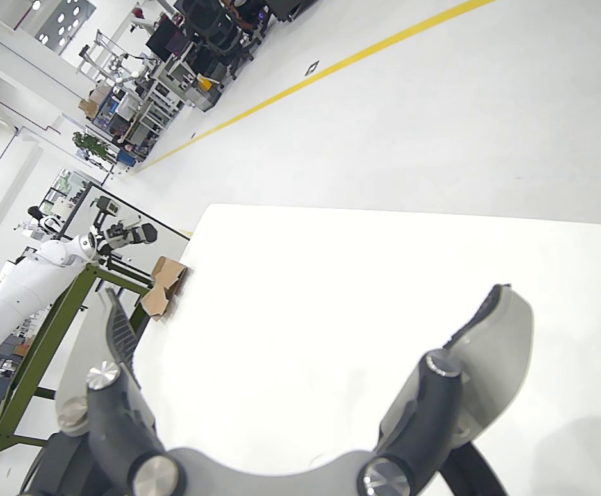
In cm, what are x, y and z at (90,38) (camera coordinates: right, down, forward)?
(-379.1, -382.8, 532.7)

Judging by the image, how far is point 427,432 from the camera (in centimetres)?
6.0

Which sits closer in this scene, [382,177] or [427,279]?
[427,279]

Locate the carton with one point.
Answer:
(163, 294)

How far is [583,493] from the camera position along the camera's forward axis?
16.8 cm

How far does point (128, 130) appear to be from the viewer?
498.2cm

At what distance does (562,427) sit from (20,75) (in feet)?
21.461

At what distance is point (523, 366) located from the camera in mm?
72

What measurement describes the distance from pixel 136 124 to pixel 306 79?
3794 millimetres

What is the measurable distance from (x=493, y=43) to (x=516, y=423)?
63.87 inches

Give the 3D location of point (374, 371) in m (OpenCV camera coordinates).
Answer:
(0.078, 0.126, 0.311)

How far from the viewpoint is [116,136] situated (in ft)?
16.544

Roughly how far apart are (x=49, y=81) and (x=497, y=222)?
6.412 m

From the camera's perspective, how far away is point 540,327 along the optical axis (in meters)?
0.230

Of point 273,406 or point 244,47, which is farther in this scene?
point 244,47

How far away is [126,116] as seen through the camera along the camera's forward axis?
4880mm

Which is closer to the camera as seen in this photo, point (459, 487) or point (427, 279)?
point (459, 487)

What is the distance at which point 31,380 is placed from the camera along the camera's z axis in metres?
0.845
